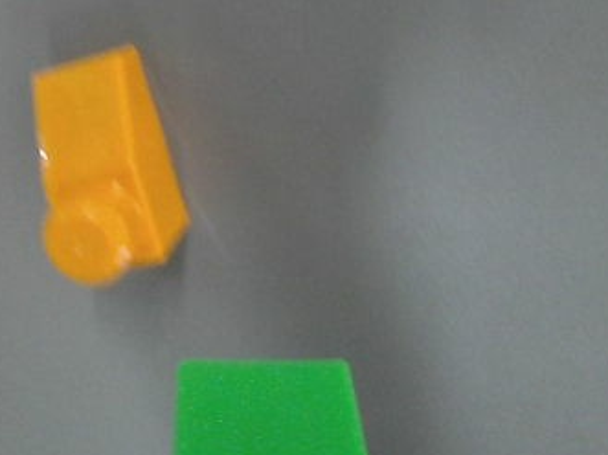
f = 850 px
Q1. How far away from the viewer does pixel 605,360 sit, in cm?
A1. ~30.6 cm

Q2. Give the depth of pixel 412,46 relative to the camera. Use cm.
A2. ~27.7 cm

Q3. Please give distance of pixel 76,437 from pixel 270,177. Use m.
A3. ~0.133 m

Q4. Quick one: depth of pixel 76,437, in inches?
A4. ~13.2 in

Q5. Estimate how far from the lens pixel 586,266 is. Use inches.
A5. ~11.7 in

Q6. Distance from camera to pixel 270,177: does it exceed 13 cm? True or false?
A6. true

